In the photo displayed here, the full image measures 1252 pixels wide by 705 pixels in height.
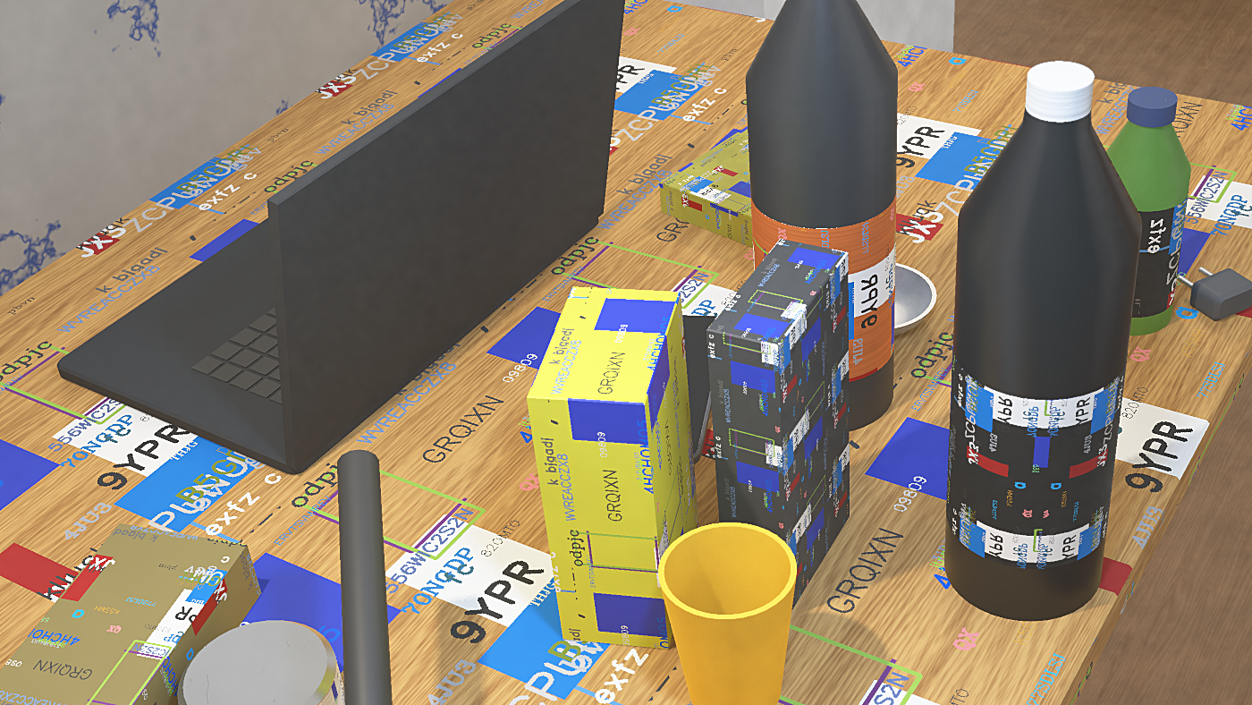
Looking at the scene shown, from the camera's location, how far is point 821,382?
886 millimetres

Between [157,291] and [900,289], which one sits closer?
[900,289]

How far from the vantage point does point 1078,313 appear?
2.580 ft

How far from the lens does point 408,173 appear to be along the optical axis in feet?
3.319

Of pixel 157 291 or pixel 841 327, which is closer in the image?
pixel 841 327

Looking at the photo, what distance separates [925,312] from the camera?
3.658 ft

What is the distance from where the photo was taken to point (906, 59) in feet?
4.817

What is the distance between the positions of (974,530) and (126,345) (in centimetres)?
63.0

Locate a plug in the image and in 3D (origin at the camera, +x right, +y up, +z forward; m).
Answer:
[1220,293], at (0.400, 0.040, 1.104)

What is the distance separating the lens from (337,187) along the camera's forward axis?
95.3 centimetres

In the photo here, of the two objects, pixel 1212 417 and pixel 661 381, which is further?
pixel 1212 417

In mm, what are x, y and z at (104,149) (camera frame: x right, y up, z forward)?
(-421, 163, 1323)

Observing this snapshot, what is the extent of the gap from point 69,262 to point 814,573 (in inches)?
27.02

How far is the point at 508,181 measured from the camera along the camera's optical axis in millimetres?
1126

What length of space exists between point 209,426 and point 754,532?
1.385 ft

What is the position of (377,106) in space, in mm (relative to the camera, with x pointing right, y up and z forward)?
(-224, 221, 1481)

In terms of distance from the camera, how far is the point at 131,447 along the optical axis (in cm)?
110.4

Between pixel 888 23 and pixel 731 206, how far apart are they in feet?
3.610
